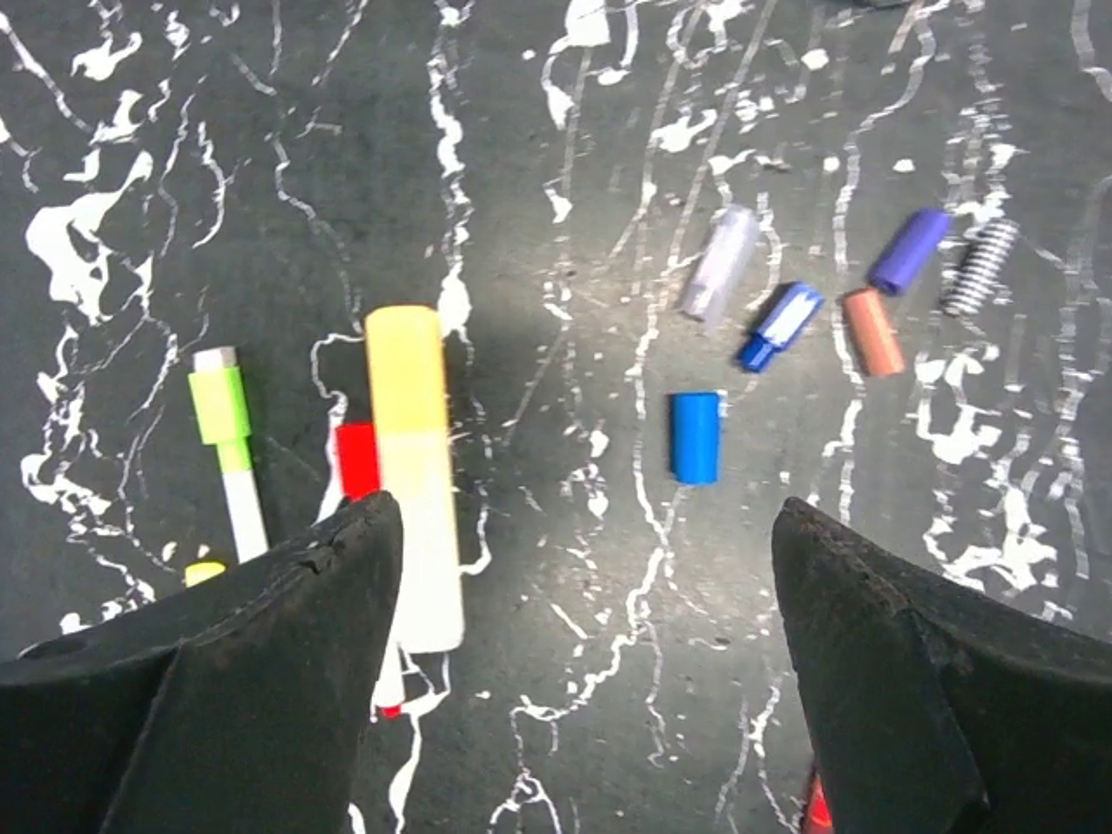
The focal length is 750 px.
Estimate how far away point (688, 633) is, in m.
0.278
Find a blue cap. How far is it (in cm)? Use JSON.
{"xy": [694, 407], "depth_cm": 25.6}
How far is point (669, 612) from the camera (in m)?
0.277
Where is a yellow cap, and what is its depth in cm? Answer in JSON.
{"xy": [402, 329], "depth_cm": 24.0}
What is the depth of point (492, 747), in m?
0.277
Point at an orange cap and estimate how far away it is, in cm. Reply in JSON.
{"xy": [873, 334], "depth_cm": 26.2}
